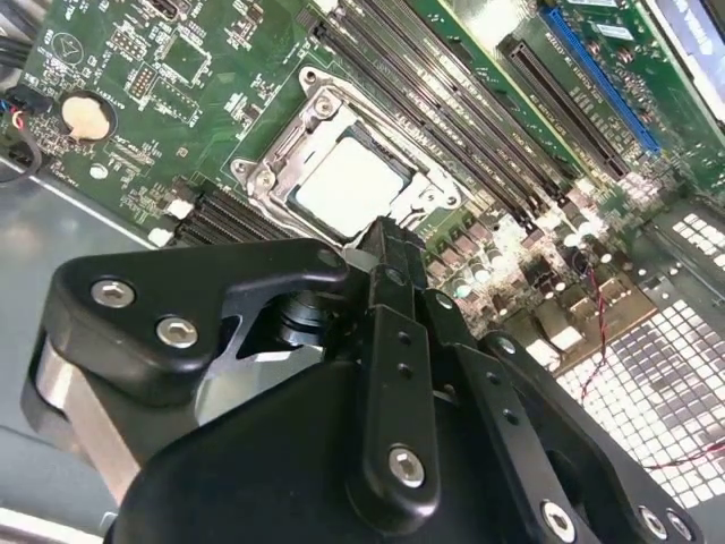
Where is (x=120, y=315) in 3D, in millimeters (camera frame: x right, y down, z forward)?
(-36, 7, 67)

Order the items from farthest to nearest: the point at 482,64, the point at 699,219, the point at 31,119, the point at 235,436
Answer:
1. the point at 699,219
2. the point at 31,119
3. the point at 482,64
4. the point at 235,436

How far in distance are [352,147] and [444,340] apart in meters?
0.131

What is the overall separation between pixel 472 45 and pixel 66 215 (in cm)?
19.7

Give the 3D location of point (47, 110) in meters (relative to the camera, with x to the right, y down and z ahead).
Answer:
(-0.142, -0.072, 0.202)

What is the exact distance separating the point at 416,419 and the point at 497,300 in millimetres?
216

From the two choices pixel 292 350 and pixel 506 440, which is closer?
pixel 506 440

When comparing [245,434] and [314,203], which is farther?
[314,203]

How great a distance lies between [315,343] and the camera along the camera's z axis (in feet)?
0.359

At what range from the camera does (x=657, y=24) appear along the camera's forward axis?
0.426ft

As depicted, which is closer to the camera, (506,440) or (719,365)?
(506,440)

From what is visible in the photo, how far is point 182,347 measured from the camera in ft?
0.222

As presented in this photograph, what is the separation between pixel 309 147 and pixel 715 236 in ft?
0.658

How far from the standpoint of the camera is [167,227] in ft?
0.727

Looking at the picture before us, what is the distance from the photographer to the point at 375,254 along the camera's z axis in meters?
0.139

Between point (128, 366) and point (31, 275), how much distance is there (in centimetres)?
15.4

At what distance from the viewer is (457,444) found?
0.261 feet

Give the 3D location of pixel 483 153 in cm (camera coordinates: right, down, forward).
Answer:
(6.0, -5.7, 22.1)

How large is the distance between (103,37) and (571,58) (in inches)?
8.01

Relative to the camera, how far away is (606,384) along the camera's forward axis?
0.790 feet

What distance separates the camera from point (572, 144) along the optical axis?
0.222m

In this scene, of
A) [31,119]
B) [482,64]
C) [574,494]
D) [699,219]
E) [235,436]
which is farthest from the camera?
[699,219]

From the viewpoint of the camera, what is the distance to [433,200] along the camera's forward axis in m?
0.230
